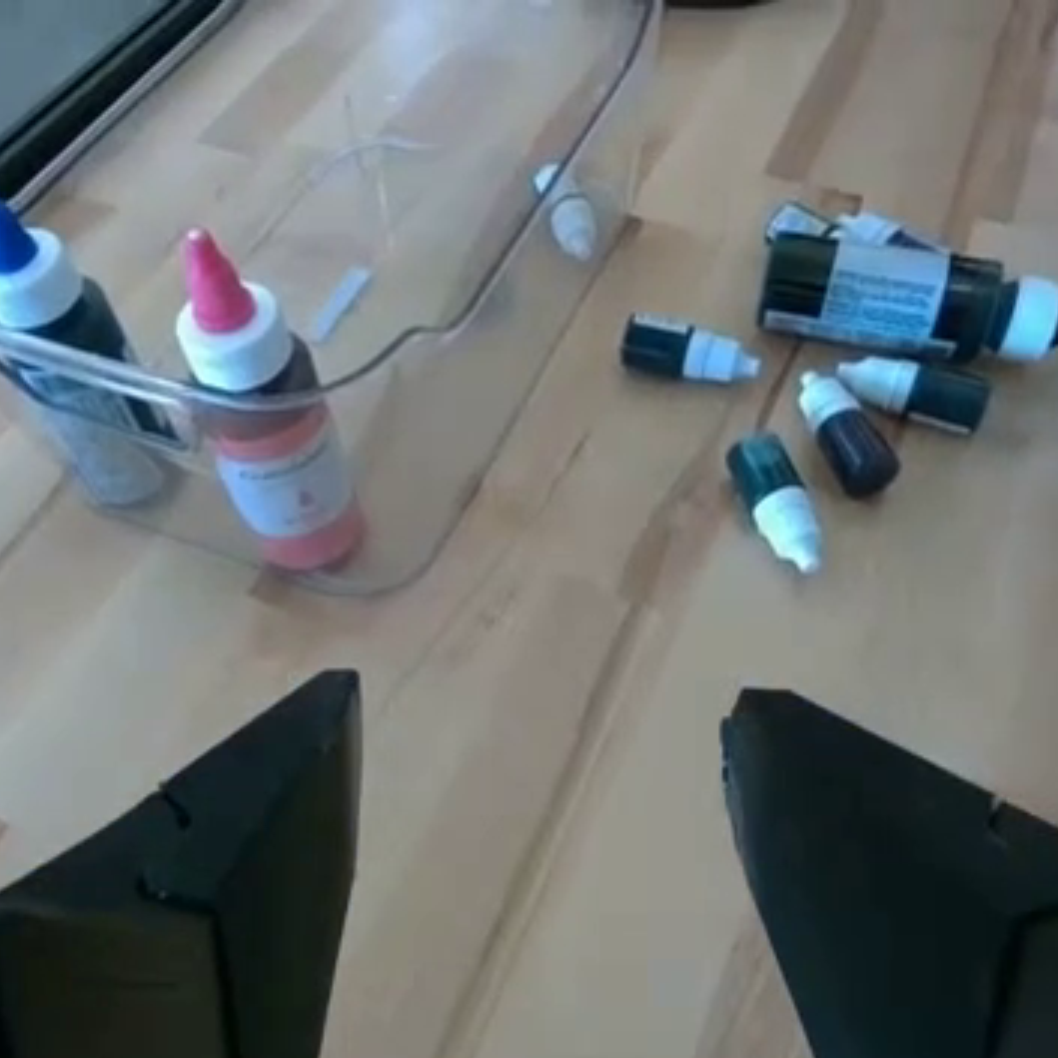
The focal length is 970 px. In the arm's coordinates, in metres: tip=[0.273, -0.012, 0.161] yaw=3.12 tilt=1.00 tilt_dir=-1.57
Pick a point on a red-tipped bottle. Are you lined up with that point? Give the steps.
Red-tipped bottle: pixel (280, 448)
Spot straight below the gripper: (527, 1023)
Error right in the image ≈ -0.064 m
Error up in the image ≈ 0.134 m
Image right, in the arm's axes = (cos(yaw), sin(yaw)) = (cos(3.12), sin(3.12)) = (-1.000, 0.022)
Image up, in the arm's axes = (-sin(yaw), cos(yaw)) = (-0.022, -1.000)
Move = error right × image right + error up × image up = -0.064 × (-1.000, 0.022) + 0.134 × (-0.022, -1.000) = (0.061, -0.135) m
New position = tip + move = (0.273, -0.012) + (0.061, -0.135) = (0.334, -0.147) m
Distance to move = √(0.061² + (-0.135)²) = 0.148 m
Lined up (within 0.02 m)? 0.148 ≥ 0.02, so no
